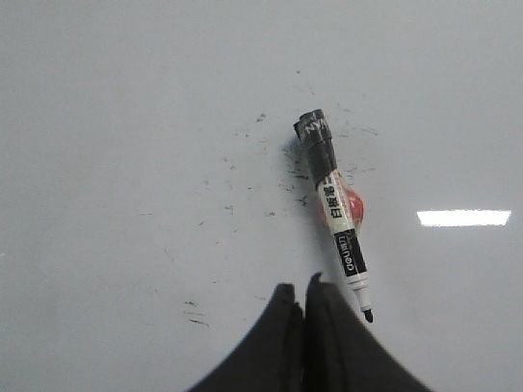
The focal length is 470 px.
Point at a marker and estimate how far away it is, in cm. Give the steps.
Position in the image: (313, 132)
Opposite edges: (306, 113), (368, 295)
Span in pixels = √((368 - 306)² + (295 - 113)²) = 192 px
Physical span ≈ 12.1 cm
Depth = focal length × physical span / span in pixels = 470 × 12.1 / 192 = 29.6 cm
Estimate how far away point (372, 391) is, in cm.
7.2
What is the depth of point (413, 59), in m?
0.33
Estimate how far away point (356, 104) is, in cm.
33.1
